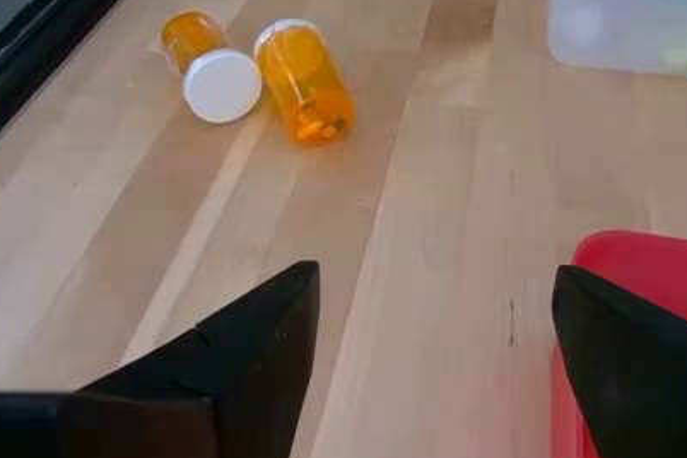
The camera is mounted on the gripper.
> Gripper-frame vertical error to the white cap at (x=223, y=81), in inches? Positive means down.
-0.3
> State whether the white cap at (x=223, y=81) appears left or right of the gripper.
left
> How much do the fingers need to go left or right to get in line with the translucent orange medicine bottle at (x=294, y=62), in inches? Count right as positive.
-2.6
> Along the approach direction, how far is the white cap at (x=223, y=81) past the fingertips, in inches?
8.9
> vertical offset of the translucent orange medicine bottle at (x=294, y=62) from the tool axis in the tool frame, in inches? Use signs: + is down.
-0.7
